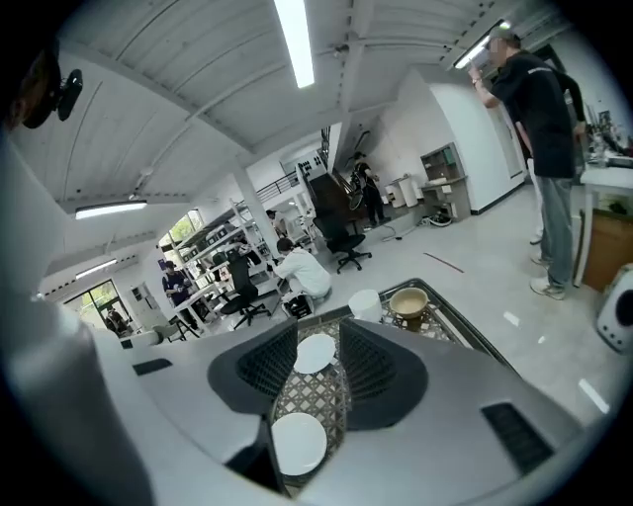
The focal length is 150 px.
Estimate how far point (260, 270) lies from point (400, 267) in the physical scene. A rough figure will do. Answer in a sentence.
They're about 2.4 m apart.
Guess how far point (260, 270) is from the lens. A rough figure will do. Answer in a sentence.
It's 2.7 m away.
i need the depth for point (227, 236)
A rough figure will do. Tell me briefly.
Close to 2.5 m.
